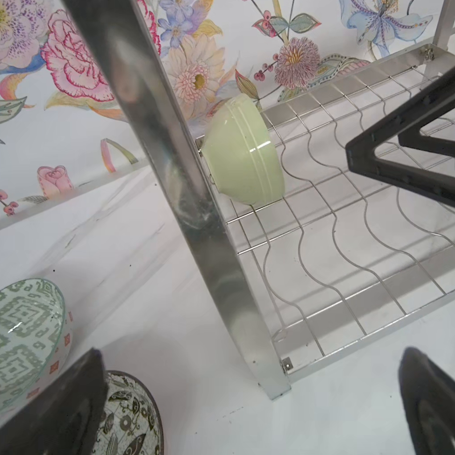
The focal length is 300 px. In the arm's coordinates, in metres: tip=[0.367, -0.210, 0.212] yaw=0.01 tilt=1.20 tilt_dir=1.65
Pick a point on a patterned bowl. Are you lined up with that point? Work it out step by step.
Patterned bowl: at (9, 347)
Going straight down, the gripper lands at: (295, 438)
Error right in the picture ~ -0.294 m
Error up in the picture ~ 0.078 m
Picture right, in the arm's axes = (cos(yaw), sin(yaw)) = (cos(0.01), sin(0.01)) = (1.000, 0.010)
Picture up, in the arm's axes = (-sin(yaw), cos(yaw)) = (-0.010, 1.000)
Move = error right * picture right + error up * picture up = -0.294 * (1.000, 0.010) + 0.078 * (-0.010, 1.000) = (-0.295, 0.075) m
New position = tip + move = (0.367, -0.210) + (-0.295, 0.075) = (0.072, -0.135) m
Length of the move = sqrt((-0.295)**2 + 0.075**2) = 0.304 m
Lined up (within 0.02 m)? 0.304 >= 0.02, so no
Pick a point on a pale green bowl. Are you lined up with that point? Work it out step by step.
Pale green bowl: at (237, 148)
Going straight down, the gripper lands at: (295, 438)
Error right in the picture ~ -0.025 m
Error up in the picture ~ 0.194 m
Picture right, in the arm's axes = (cos(yaw), sin(yaw)) = (cos(0.01), sin(0.01)) = (1.000, 0.010)
Picture up, in the arm's axes = (-sin(yaw), cos(yaw)) = (-0.010, 1.000)
Move = error right * picture right + error up * picture up = -0.025 * (1.000, 0.010) + 0.194 * (-0.010, 1.000) = (-0.027, 0.194) m
New position = tip + move = (0.367, -0.210) + (-0.027, 0.194) = (0.340, -0.016) m
Length of the move = sqrt((-0.027)**2 + 0.194**2) = 0.196 m
Lined up (within 0.02 m)? 0.196 >= 0.02, so no
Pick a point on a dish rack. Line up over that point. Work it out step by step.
Dish rack: at (324, 267)
Going straight down, the gripper lands at: (295, 438)
Error right in the picture ~ 0.046 m
Error up in the picture ~ 0.139 m
Picture right, in the arm's axes = (cos(yaw), sin(yaw)) = (cos(0.01), sin(0.01)) = (1.000, 0.010)
Picture up, in the arm's axes = (-sin(yaw), cos(yaw)) = (-0.010, 1.000)
Move = error right * picture right + error up * picture up = 0.046 * (1.000, 0.010) + 0.139 * (-0.010, 1.000) = (0.045, 0.139) m
New position = tip + move = (0.367, -0.210) + (0.045, 0.139) = (0.412, -0.071) m
Length of the move = sqrt(0.045**2 + 0.139**2) = 0.146 m
Lined up before moving (within 0.02 m)? 0.146 >= 0.02, so no
